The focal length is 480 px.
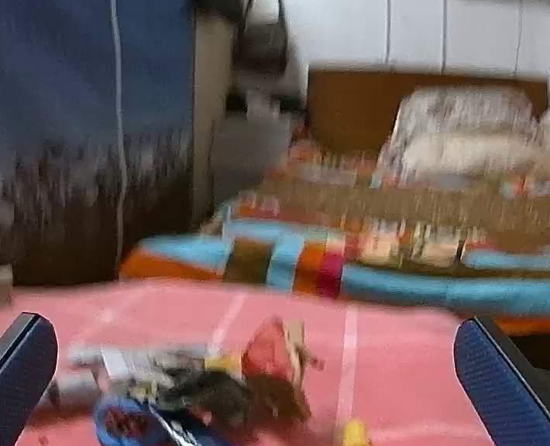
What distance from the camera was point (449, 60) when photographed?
2.52 meters

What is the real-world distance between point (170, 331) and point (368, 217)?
101.7 centimetres

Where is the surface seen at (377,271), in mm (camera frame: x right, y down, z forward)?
(171, 82, 782)

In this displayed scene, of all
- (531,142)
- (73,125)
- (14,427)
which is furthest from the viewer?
(531,142)

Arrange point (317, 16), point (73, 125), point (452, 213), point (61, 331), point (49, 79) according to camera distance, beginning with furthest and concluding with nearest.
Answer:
point (317, 16)
point (452, 213)
point (73, 125)
point (49, 79)
point (61, 331)

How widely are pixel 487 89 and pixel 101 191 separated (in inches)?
82.11

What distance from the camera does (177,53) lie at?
1.85 meters

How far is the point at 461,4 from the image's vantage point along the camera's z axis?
2422 mm

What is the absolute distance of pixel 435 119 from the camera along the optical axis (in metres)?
2.18

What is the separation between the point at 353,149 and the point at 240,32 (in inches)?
37.54

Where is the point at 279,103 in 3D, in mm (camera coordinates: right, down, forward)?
(26, -659, 2581)

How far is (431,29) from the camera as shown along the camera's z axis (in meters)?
2.50

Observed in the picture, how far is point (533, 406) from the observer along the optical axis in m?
0.07

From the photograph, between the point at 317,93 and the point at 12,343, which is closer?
the point at 12,343

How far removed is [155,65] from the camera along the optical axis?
1.63 meters

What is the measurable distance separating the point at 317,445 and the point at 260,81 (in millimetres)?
2665

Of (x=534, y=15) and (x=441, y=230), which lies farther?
(x=534, y=15)

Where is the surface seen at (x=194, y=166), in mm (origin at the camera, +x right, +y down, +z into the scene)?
(-365, -258, 2142)

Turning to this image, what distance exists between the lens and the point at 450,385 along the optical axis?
11.91 inches

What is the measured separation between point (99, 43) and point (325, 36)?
66.77 inches

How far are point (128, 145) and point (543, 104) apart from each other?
2.23m

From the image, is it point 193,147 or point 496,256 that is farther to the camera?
point 193,147

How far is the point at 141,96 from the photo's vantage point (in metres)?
1.56
